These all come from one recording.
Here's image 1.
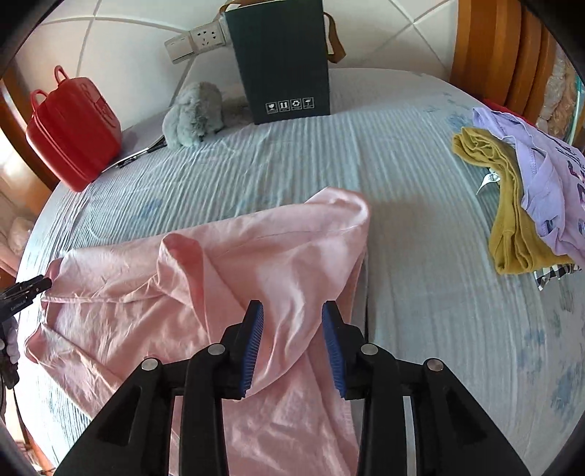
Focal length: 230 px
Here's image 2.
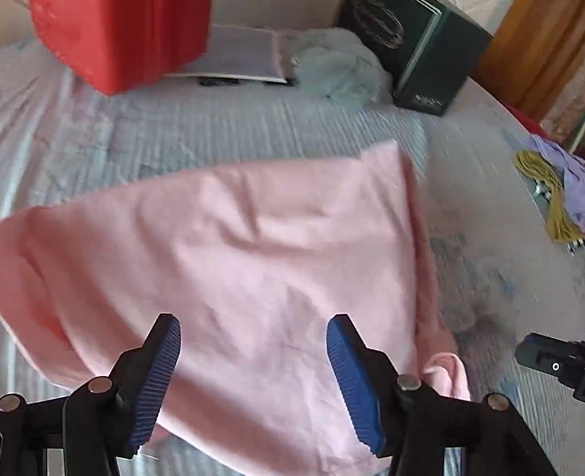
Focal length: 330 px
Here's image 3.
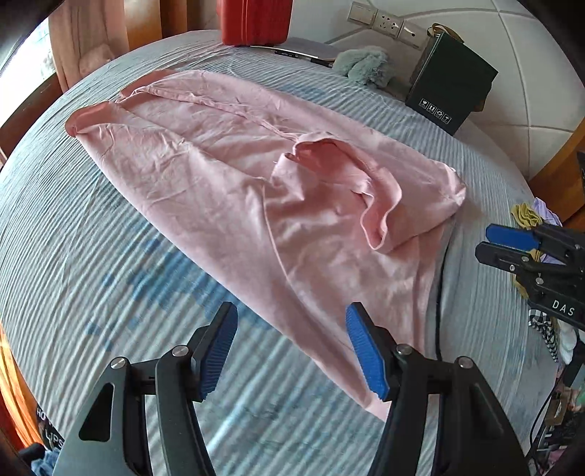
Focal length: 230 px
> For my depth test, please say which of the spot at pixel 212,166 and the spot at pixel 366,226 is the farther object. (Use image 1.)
The spot at pixel 212,166
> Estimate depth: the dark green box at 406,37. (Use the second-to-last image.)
About 40.2 centimeters
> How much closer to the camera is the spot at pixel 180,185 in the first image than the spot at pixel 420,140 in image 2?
17.2 centimeters
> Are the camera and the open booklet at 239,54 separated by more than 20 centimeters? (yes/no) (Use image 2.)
Yes
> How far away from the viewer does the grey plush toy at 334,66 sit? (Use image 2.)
About 37.9 centimeters
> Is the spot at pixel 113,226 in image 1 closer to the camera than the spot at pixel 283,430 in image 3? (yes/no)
No
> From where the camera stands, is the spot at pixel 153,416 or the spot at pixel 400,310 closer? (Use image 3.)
The spot at pixel 153,416
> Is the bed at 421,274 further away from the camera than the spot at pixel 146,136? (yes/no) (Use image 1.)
No
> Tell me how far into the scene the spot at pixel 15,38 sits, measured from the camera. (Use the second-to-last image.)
About 39.6 centimeters
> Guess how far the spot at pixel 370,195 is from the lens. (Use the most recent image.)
About 15.6 centimeters
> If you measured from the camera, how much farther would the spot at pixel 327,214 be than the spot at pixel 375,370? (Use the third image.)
About 8.4 centimeters
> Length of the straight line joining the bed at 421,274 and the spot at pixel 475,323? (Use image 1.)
About 6.8 centimeters
